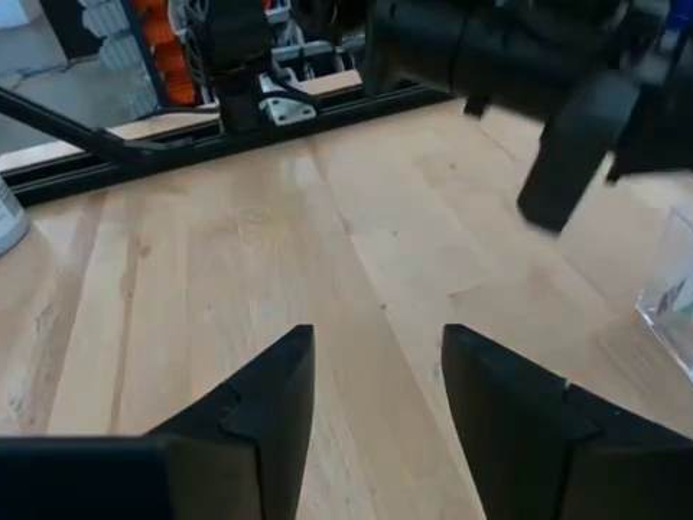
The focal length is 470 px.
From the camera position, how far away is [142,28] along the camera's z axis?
7.307ft

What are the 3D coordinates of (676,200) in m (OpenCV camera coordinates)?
(0.267, -0.049, 0.385)

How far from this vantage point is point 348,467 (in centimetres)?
25.1

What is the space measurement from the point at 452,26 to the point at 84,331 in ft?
1.093

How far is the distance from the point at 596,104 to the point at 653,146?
66mm

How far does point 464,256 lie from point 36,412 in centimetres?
32.3

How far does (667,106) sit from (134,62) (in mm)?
2601

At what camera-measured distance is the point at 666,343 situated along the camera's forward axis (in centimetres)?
28.5

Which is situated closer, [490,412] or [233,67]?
[490,412]

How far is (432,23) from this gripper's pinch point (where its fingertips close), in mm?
182

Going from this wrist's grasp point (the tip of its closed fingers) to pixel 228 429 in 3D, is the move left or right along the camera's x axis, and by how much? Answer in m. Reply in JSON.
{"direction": "left", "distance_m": 0.022}

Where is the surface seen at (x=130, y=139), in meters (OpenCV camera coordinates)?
(-0.256, -0.143, 0.547)

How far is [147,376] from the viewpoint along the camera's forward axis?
0.316m

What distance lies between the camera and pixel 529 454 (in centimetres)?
6.9

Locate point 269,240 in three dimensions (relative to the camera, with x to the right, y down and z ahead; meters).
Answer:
(-0.069, -0.017, 0.416)

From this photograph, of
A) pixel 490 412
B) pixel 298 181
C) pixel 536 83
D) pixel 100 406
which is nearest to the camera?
pixel 490 412

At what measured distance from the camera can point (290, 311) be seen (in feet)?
1.134

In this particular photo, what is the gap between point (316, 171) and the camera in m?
0.500

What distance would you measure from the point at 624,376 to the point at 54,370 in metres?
0.377

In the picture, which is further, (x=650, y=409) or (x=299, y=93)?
(x=299, y=93)

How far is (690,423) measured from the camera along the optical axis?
247 mm

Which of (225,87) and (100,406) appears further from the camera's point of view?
(225,87)

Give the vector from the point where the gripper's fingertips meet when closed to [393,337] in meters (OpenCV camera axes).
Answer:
(0.024, 0.032, 0.206)

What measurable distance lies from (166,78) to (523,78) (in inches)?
101.49

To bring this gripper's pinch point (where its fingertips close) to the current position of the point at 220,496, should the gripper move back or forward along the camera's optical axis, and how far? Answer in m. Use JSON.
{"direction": "back", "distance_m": 0.064}

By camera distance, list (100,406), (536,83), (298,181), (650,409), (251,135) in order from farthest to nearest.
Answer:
1. (251,135)
2. (298,181)
3. (100,406)
4. (650,409)
5. (536,83)

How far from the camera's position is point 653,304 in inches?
11.72
